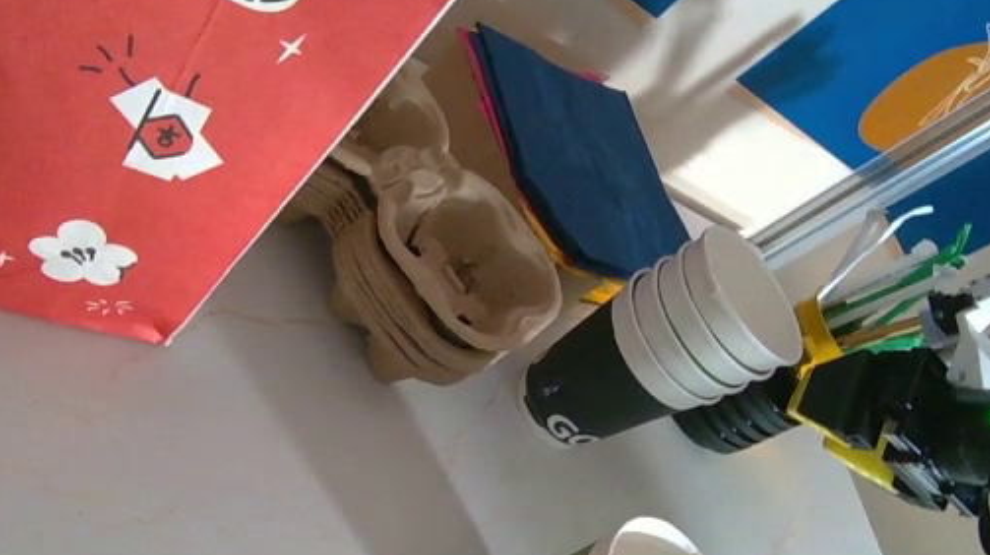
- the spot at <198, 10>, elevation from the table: 0.175 meters
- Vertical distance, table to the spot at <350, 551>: 0.000 meters
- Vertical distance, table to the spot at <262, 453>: 0.000 meters
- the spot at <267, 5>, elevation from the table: 0.186 meters
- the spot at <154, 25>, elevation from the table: 0.164 meters
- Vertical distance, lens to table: 0.312 meters
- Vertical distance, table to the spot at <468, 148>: 0.046 meters
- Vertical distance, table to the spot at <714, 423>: 0.033 meters
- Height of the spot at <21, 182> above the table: 0.087 meters
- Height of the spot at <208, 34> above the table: 0.169 meters
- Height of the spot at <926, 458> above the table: 0.169 meters
